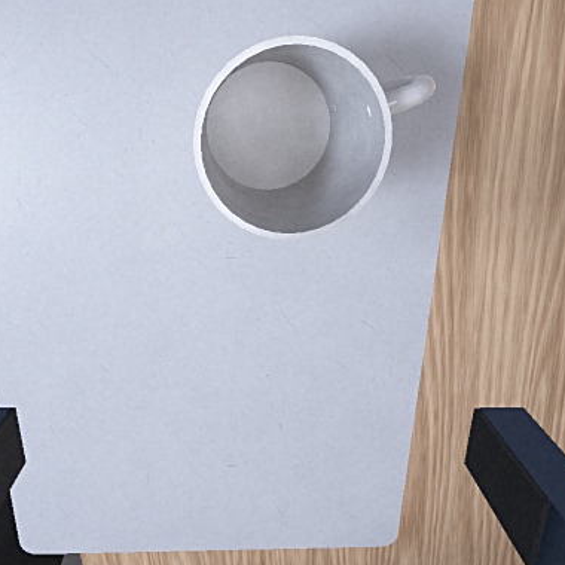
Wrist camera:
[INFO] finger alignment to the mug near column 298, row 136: 3.6 centimetres to the right; 4.9 centimetres up
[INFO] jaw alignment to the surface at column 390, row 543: 13.4 centimetres to the right; 30.1 centimetres down
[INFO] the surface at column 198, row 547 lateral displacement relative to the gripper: 3.5 centimetres to the left
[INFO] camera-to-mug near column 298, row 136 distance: 30.9 centimetres
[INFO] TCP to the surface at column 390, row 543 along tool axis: 22.8 centimetres
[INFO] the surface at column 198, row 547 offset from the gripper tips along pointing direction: 22.1 centimetres
